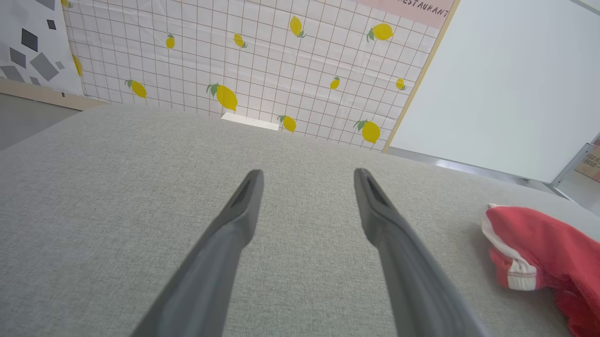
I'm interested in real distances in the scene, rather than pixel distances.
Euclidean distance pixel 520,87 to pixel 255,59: 1164 mm
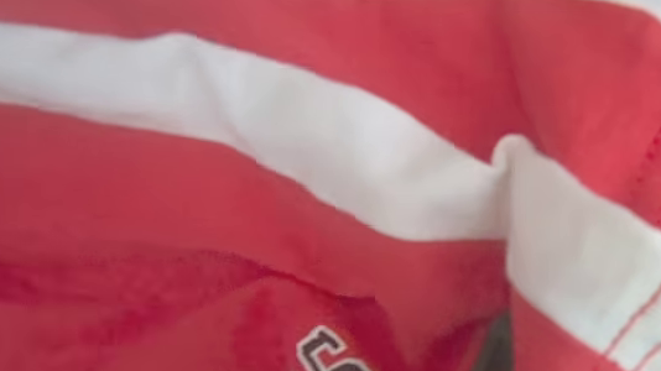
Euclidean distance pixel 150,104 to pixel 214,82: 13 mm
